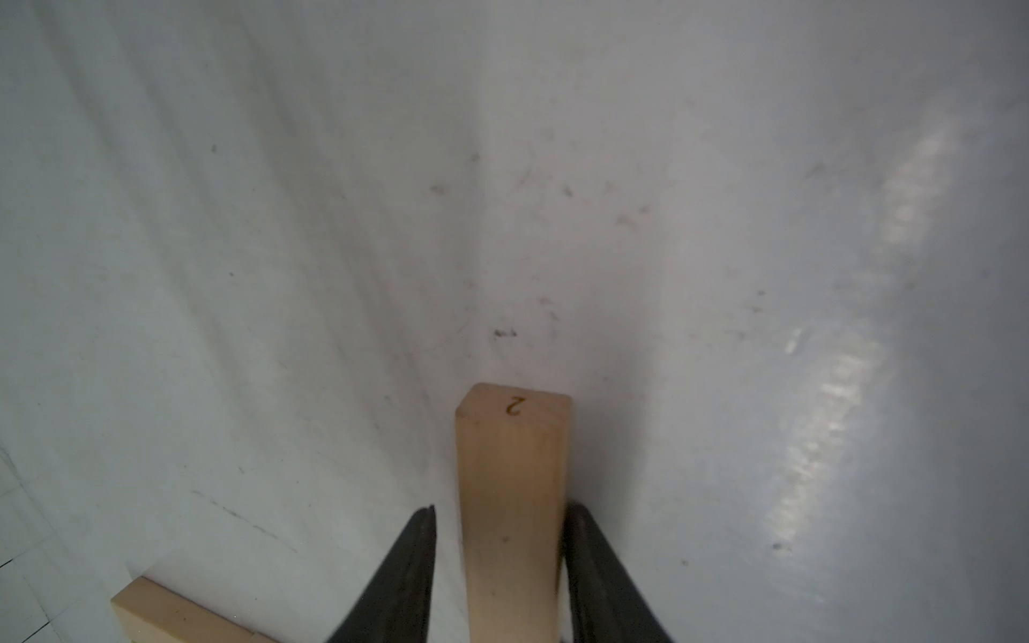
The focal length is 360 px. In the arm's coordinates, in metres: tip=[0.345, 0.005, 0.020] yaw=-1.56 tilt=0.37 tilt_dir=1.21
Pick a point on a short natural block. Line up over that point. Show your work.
Short natural block: pixel (512, 501)
Spot straight below the gripper: (502, 526)
Error right in the image ≈ 0.006 m
Error up in the image ≈ 0.018 m
Image right, in the arm's axes = (cos(yaw), sin(yaw)) = (cos(-1.56), sin(-1.56)) = (0.011, -1.000)
Image up, in the arm's axes = (-sin(yaw), cos(yaw)) = (1.000, 0.011)
Move = error right × image right + error up × image up = 0.006 × (0.011, -1.000) + 0.018 × (1.000, 0.011) = (0.018, -0.006) m
Target = tip + move = (0.345, 0.005) + (0.018, -0.006) = (0.363, -0.001) m
Length of the move = √(0.018² + (-0.006)²) = 0.019 m
Already lined up (within 0.02 m)? 0.019 < 0.02, so yes
